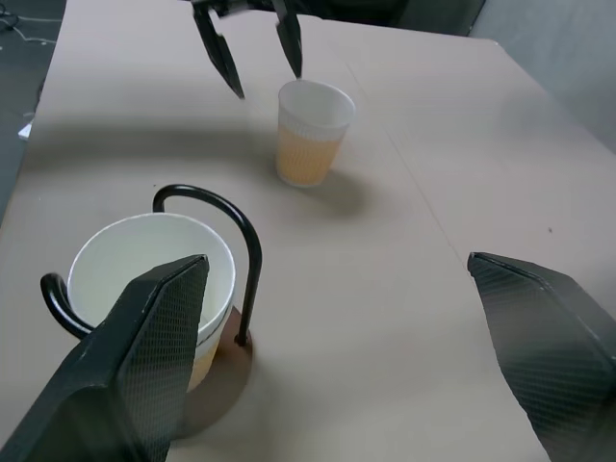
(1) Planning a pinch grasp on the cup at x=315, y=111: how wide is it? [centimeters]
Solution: 6.0 cm
